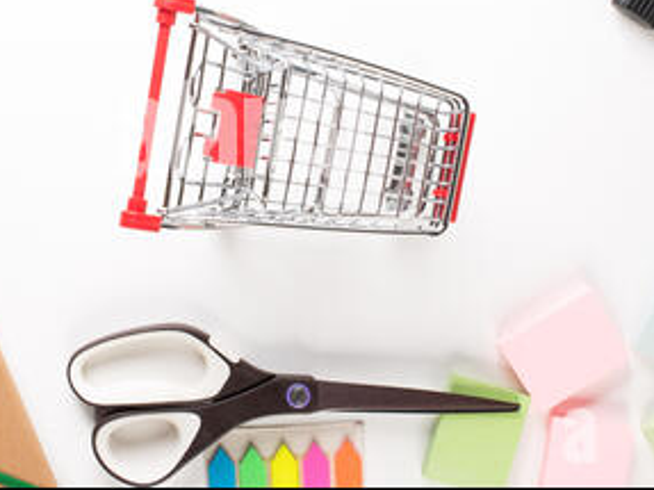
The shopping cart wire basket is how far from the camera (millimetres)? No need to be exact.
665

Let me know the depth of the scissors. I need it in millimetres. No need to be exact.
684

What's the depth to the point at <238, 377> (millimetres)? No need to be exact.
686

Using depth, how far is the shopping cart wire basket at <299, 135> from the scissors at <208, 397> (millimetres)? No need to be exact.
129

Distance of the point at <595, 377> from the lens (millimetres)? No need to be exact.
707

